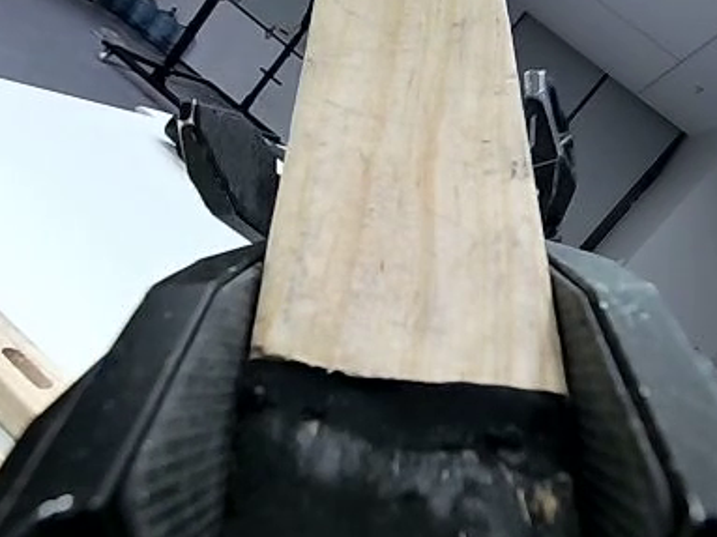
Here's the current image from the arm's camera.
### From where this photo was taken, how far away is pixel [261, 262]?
3.4 in

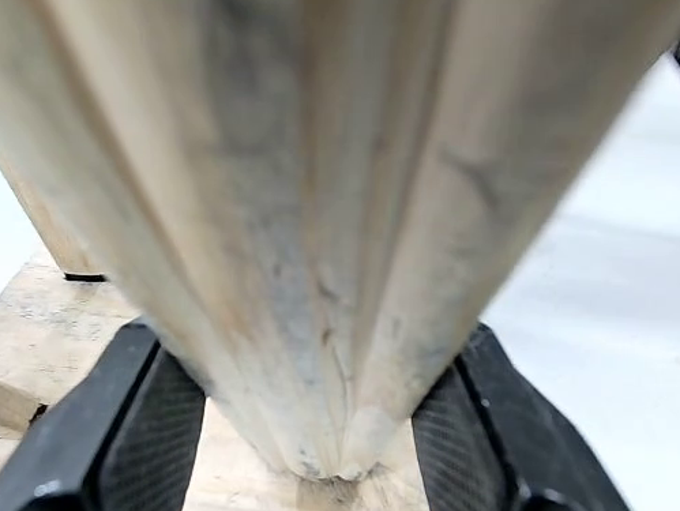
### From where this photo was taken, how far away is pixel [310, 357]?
2.4 in

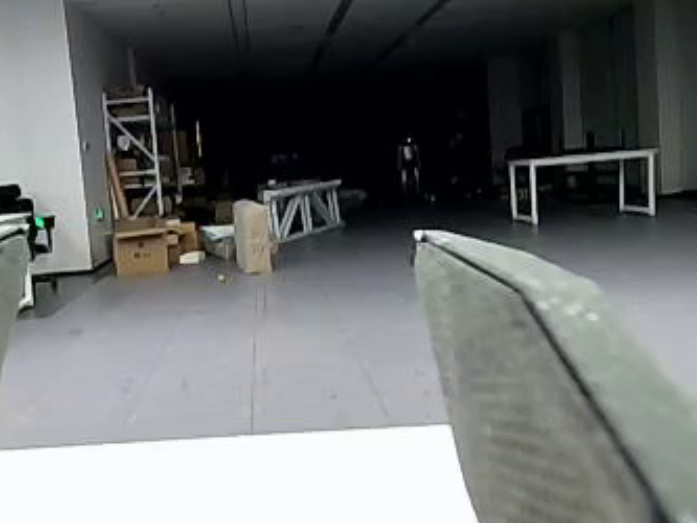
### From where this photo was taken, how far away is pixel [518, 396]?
2.8 in

